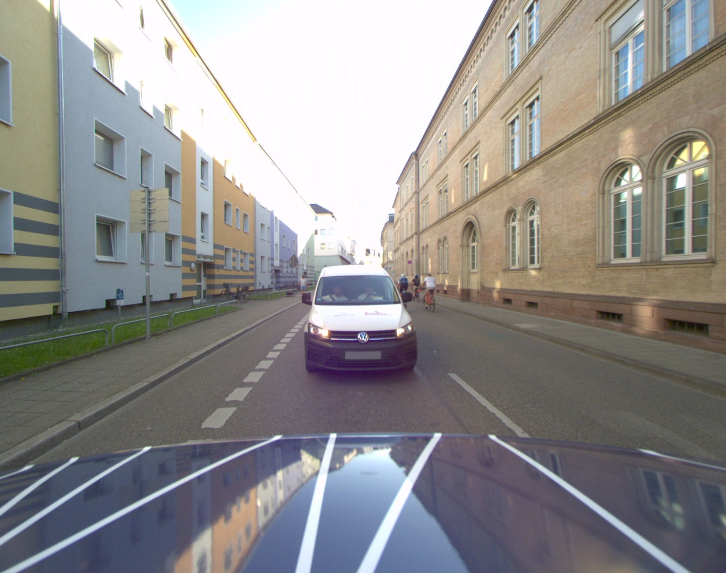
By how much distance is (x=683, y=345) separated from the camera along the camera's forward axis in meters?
7.13

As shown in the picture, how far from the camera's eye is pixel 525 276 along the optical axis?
516 inches

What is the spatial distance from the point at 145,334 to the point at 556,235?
1268cm

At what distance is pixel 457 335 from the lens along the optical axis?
365 inches

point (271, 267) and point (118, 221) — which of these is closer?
point (118, 221)

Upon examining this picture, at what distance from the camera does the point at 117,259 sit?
9320 mm

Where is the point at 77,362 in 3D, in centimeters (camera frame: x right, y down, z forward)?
(-515, 137, 512)

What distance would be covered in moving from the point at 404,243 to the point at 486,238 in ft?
72.6

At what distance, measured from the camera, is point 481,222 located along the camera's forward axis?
17214mm

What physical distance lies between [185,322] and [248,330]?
2.08 meters

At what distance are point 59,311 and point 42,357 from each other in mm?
2899

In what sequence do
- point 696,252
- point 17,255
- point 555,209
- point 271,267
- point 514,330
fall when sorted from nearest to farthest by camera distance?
1. point 17,255
2. point 696,252
3. point 514,330
4. point 555,209
5. point 271,267

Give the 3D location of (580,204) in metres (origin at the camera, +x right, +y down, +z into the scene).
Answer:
(6.55, -2.51, 10.11)

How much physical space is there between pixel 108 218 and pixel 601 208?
14390 mm

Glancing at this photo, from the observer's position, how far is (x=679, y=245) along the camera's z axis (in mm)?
7559

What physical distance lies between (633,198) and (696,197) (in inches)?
54.3

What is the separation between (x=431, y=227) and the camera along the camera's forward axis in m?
27.0

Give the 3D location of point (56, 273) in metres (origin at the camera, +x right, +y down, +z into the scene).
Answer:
(-7.69, -0.33, 7.01)

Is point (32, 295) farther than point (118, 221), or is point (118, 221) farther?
point (118, 221)

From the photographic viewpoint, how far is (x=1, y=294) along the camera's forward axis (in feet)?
18.9

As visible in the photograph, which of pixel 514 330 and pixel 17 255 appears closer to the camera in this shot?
pixel 17 255

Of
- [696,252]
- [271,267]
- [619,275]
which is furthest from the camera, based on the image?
[271,267]

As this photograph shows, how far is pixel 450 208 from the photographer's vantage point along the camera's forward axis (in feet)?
73.1
